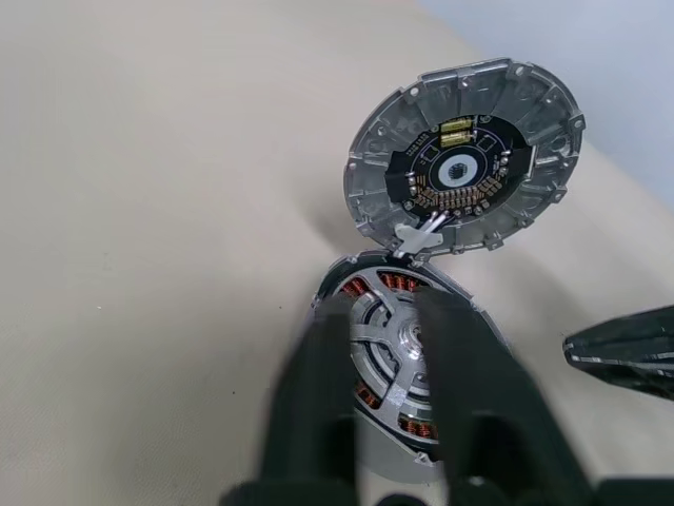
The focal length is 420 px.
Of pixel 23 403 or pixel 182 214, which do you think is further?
pixel 182 214

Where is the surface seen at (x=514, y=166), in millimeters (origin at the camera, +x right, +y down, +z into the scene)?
(69, -35, 161)

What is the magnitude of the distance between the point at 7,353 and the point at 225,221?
0.287 ft

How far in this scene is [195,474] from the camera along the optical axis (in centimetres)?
11.9

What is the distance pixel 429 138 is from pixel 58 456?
0.487 ft

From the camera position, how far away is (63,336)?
0.397 feet

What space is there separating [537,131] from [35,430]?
18.0cm

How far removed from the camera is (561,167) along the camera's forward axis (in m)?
0.159

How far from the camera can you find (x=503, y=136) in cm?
15.1

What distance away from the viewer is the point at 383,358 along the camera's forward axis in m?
0.143

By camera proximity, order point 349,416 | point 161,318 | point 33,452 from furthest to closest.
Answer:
point 161,318 > point 33,452 > point 349,416

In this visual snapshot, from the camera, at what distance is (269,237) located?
18.2 cm

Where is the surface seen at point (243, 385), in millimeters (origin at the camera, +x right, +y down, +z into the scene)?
(-32, 44, 140)

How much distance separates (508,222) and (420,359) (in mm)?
75

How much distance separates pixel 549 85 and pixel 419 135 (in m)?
0.044

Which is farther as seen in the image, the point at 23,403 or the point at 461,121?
the point at 461,121

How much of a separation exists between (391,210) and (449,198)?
0.024m

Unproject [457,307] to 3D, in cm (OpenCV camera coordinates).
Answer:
(2.5, 1.1, 8.8)

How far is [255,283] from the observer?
0.542 feet

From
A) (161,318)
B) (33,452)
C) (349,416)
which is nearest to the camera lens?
(349,416)

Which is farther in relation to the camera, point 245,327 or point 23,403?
point 245,327

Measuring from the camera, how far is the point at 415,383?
14.1cm

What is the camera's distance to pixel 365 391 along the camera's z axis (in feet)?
0.434
